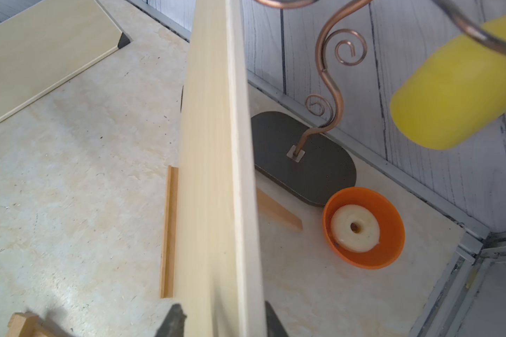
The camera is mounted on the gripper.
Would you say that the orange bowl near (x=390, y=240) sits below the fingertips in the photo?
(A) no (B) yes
(A) no
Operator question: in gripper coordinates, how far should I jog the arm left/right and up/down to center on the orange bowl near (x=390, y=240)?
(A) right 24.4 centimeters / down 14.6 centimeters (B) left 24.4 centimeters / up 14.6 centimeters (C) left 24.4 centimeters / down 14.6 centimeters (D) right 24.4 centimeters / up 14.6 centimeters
(A) right 24.4 centimeters / down 14.6 centimeters
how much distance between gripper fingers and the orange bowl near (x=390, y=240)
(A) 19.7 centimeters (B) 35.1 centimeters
(B) 35.1 centimeters
